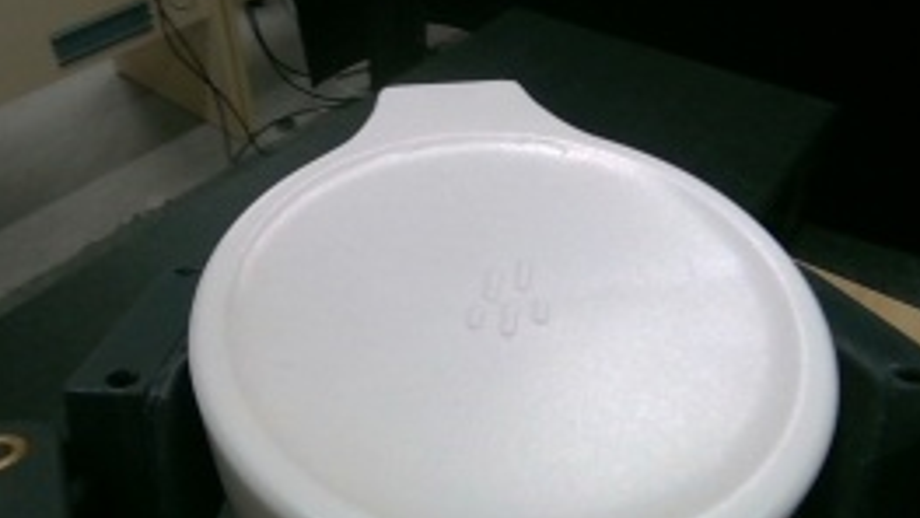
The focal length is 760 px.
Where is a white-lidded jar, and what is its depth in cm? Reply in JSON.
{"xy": [512, 411], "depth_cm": 7.0}
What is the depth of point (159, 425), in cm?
7.2
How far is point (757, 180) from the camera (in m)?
0.358
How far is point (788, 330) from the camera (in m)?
0.076
